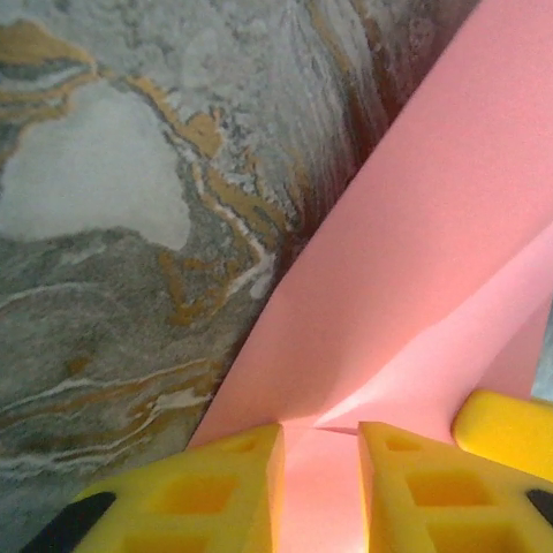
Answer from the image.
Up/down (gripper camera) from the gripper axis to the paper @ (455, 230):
up
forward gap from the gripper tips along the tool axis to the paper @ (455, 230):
28mm
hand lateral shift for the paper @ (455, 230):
right: 31mm
